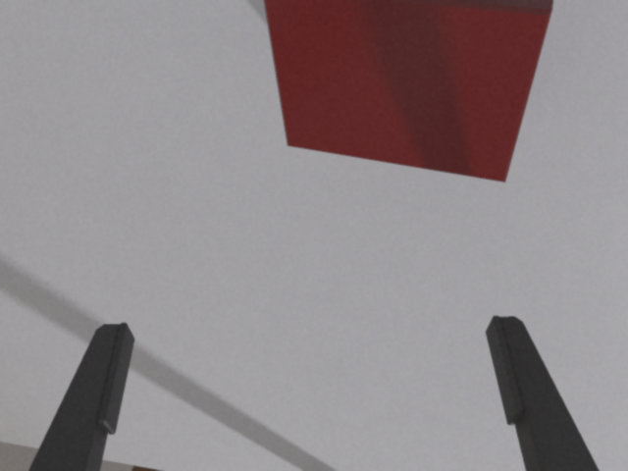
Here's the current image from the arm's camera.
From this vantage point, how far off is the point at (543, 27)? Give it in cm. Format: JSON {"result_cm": 8.7}
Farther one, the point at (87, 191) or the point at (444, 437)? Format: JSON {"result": "point at (444, 437)"}
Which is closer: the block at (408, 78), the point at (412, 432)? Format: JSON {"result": "block at (408, 78)"}
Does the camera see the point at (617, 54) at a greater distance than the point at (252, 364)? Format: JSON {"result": false}
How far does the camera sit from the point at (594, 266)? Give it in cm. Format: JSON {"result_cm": 16.0}
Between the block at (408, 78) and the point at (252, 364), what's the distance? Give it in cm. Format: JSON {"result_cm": 23.3}
